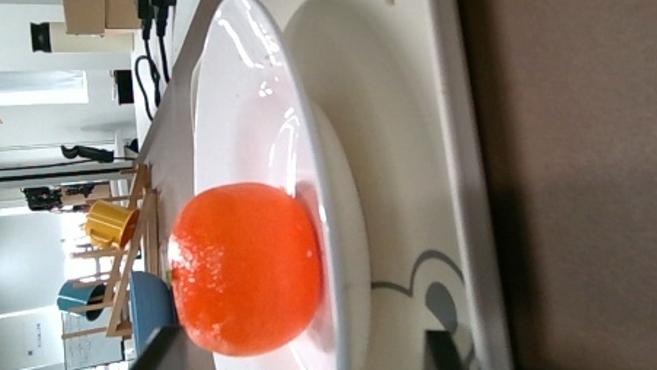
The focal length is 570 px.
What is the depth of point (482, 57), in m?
0.145
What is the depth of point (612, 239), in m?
0.113
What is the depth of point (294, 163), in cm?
24.9
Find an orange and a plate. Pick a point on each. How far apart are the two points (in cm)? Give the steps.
Orange: at (245, 262), depth ≈ 21.3 cm
Plate: at (261, 133), depth ≈ 26.9 cm
Difference in the image plane ≈ 5.1 cm
Depth difference = 26.9 − 21.3 = 5.6 cm
Distance = √(difference in the image plane² + depth difference²) = √(5.1² + 5.6²) = 7.6 cm
